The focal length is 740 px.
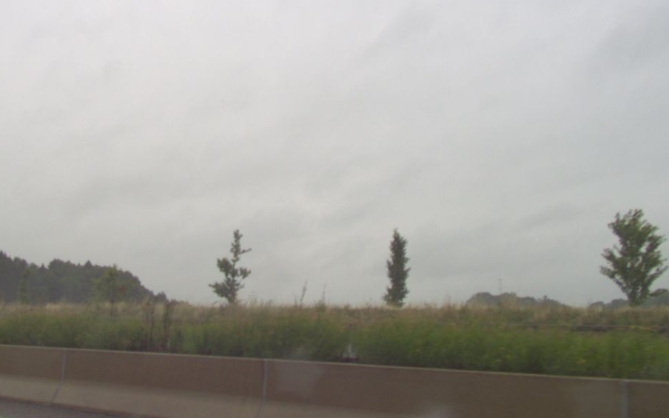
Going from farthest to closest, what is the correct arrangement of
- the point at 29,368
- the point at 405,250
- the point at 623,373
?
the point at 405,250
the point at 29,368
the point at 623,373

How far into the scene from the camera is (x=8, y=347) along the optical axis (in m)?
10.8

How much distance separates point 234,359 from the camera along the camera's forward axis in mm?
8578

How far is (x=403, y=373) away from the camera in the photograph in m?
7.14

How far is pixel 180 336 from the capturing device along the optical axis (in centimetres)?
947

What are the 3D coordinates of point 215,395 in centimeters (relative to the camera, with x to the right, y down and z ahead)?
(-134, 206, 822)

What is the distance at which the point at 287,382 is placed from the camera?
304 inches

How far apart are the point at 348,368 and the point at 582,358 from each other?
6.84 feet

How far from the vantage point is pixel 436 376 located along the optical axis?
23.0 feet

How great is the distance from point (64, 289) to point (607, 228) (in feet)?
81.1

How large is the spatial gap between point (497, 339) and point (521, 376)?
1.64 feet

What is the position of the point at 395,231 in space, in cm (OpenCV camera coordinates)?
(278, 111, 3649)

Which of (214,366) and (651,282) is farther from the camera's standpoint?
(651,282)

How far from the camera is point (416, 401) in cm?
702

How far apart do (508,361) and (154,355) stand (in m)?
4.83

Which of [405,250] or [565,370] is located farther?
[405,250]

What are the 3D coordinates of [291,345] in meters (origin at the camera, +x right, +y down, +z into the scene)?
(-0.47, 1.47, 8.16)

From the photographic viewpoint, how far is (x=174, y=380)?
859 centimetres

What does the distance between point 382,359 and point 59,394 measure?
185 inches

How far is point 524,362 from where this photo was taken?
6993 millimetres

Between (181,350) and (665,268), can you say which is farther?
(665,268)

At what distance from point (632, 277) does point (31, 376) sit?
84.3 feet

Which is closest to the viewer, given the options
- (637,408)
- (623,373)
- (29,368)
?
(637,408)
